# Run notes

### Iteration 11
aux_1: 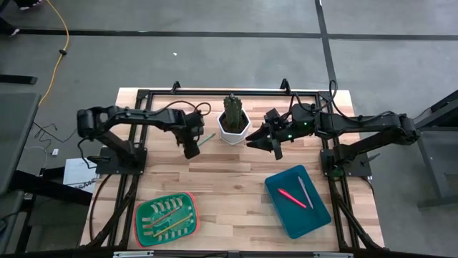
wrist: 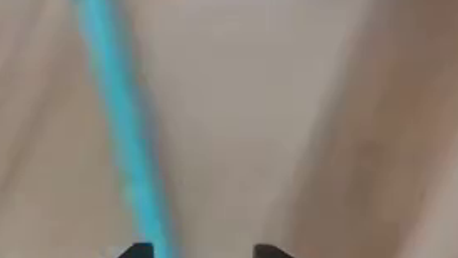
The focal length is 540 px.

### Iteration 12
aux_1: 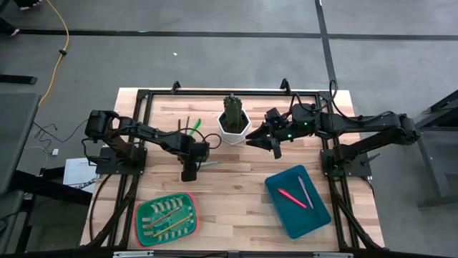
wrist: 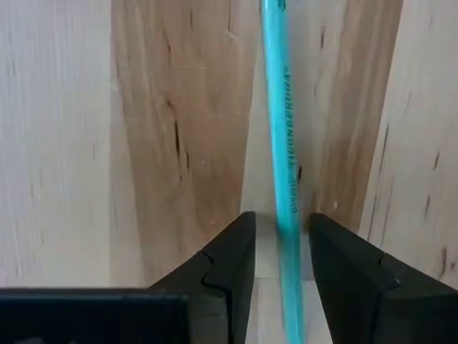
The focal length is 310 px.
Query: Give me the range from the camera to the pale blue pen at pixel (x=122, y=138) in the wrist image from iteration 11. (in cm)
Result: 13.6
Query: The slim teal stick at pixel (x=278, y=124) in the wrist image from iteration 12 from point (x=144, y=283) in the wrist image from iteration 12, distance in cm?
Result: 7.4
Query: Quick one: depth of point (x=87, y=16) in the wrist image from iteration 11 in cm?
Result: 13.2
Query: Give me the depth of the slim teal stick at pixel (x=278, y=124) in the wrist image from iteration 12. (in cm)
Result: 9.4
